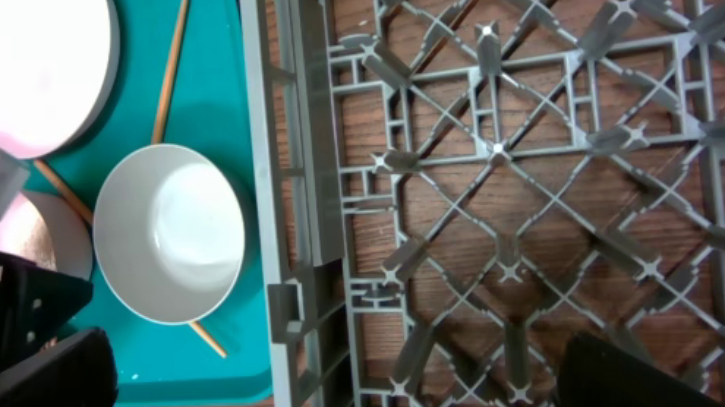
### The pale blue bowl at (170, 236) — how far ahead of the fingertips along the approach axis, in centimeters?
23.9 centimeters

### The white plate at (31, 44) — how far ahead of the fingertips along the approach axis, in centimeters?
34.6 centimeters

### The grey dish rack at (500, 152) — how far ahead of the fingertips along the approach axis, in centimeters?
18.8 centimeters

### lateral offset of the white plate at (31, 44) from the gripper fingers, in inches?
Left 10.4 inches

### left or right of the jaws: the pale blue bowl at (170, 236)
Left

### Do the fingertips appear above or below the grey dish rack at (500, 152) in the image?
Below

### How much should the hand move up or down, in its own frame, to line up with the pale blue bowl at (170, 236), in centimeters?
Down 11.8 centimeters

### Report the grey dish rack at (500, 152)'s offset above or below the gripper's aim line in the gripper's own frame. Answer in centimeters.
Down 2.9 centimeters

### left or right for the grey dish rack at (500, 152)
Right

